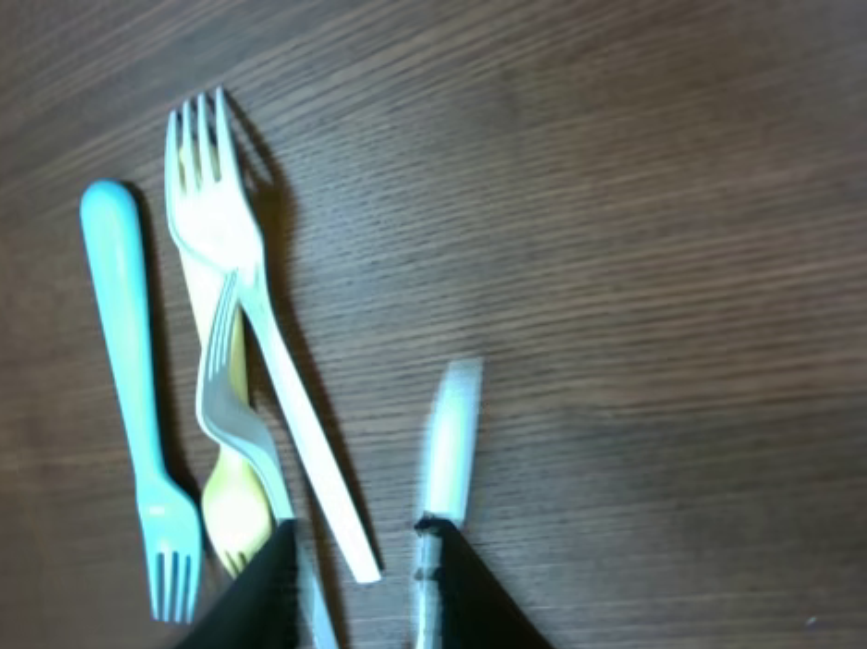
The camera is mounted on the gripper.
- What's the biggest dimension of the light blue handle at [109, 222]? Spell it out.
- One hundred two millimetres
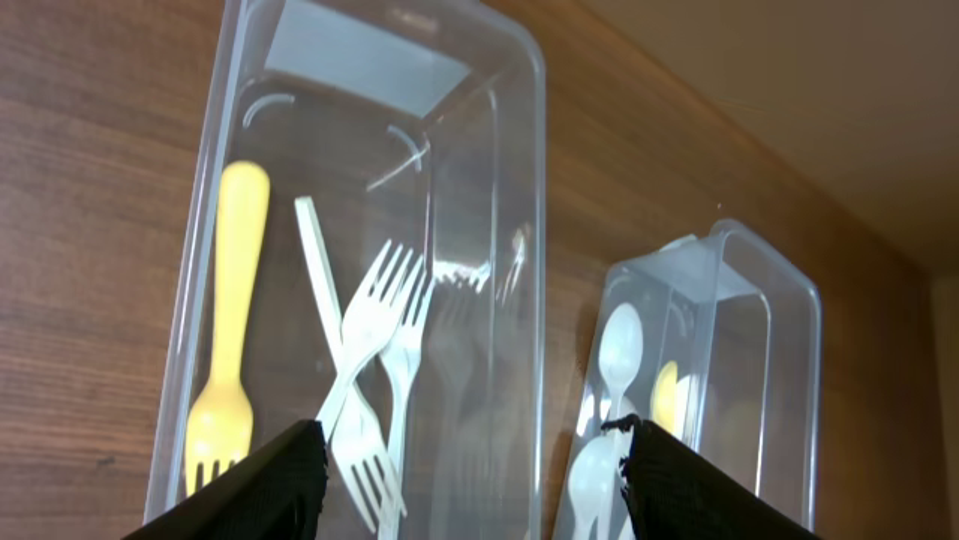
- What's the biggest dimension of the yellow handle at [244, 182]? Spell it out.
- One hundred three millimetres
